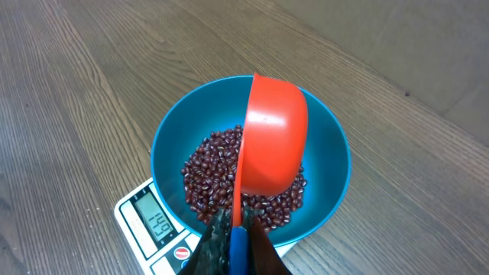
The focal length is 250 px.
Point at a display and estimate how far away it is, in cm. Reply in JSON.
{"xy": [158, 224], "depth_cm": 25.8}
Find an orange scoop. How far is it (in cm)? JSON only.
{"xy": [276, 121], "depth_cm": 11.5}
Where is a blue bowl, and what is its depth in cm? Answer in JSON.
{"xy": [209, 110], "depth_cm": 26.9}
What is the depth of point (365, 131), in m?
0.348
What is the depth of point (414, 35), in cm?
34.4
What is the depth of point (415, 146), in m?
0.335
